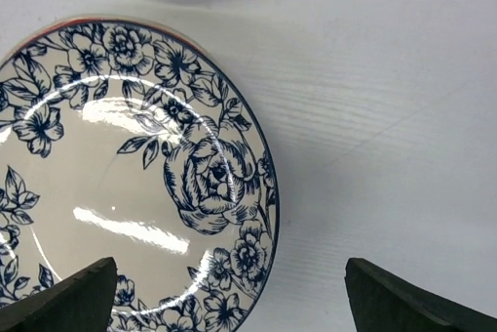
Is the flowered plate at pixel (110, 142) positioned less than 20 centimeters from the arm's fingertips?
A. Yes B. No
A
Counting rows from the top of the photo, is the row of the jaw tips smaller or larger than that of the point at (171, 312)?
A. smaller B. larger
A
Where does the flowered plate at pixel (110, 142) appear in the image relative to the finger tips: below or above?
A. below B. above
B
